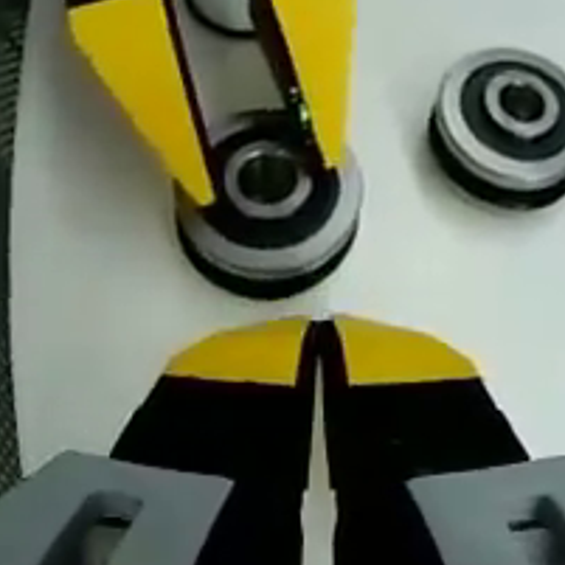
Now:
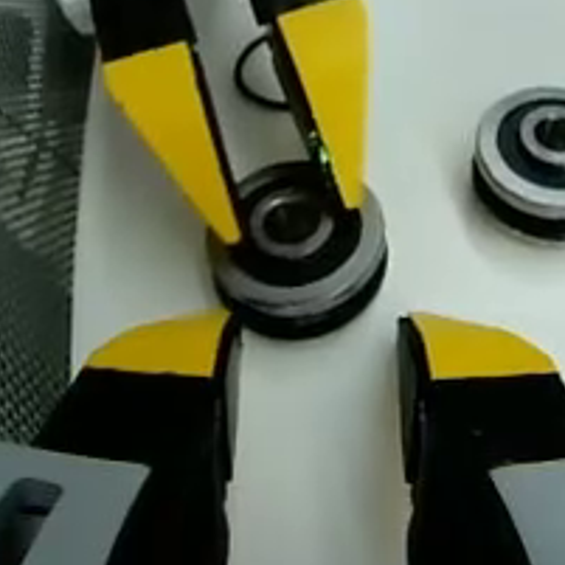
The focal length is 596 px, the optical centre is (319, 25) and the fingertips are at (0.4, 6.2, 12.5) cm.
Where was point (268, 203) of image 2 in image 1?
[242, 156]
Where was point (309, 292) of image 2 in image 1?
[284, 256]
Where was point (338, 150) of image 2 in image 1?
[320, 108]
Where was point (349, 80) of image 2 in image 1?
[334, 36]
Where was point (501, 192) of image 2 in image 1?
[458, 153]
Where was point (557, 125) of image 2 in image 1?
[522, 92]
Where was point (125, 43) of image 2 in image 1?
out of view
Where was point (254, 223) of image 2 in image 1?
[227, 179]
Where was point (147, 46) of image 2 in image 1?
out of view
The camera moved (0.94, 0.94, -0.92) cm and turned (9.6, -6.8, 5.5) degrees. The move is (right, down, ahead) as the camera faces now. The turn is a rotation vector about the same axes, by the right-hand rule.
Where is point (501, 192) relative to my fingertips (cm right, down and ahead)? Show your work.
Match in image 1: (458, 153)
Lens distortion: too large to triangulate
Estimated depth ≈ 13.5 cm
Right of the camera ≈ 4.4 cm
Down from the camera ≈ 4.0 cm
From the fingertips = (right, down, depth) - fingertips = (4.4, 4.0, 13.5) - (0.4, 6.2, 12.5) = (4.0, -2.2, 1.0) cm
Would closing now pinch that exact spot? no
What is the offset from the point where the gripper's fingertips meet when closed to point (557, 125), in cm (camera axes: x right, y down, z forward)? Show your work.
Match in image 1: (522, 92)
Lens distortion: too large to triangulate
Estimated depth ≈ 14.3 cm
Right of the camera ≈ 6.1 cm
Down from the camera ≈ 2.6 cm
From the fingertips = (right, down, depth) - fingertips = (6.1, 2.6, 14.3) - (0.4, 6.2, 12.5) = (5.7, -3.6, 1.8) cm
Would closing now pinch that exact spot? no
